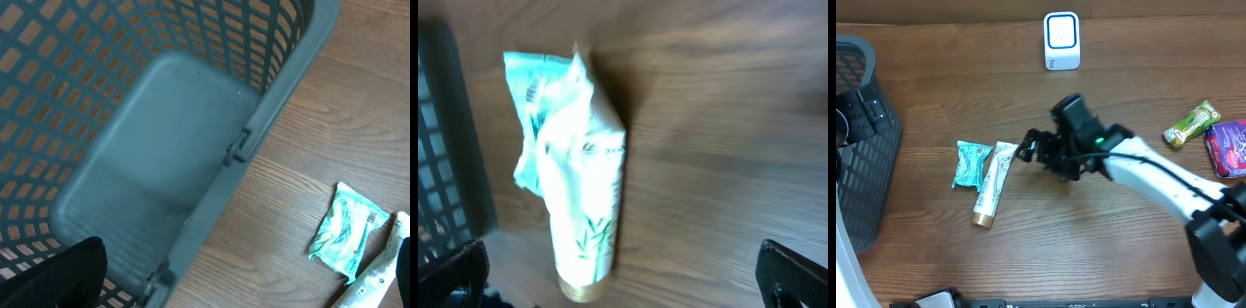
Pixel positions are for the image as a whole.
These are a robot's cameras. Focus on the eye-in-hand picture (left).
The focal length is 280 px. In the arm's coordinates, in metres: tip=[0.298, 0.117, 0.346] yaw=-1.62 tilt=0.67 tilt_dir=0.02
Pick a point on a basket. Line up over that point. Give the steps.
Basket: at (168, 162)
Spot straight below the gripper: (257, 224)
Error right in the picture ≈ -0.145 m
Error up in the picture ≈ 0.095 m
Picture right, in the arm's axes = (cos(yaw), sin(yaw)) = (cos(-1.62), sin(-1.62)) = (-0.049, -0.999)
Picture up, in the arm's axes = (-sin(yaw), cos(yaw)) = (0.999, -0.049)
Move = error right × picture right + error up × picture up = -0.145 × (-0.049, -0.999) + 0.095 × (0.999, -0.049) = (0.102, 0.140) m
Target = tip + move = (0.298, 0.117) + (0.102, 0.140) = (0.400, 0.257) m
Length of the move = √(0.102² + 0.140²) = 0.173 m
Lined up before moving (within 0.02 m)? 0.173 ≥ 0.02, so no
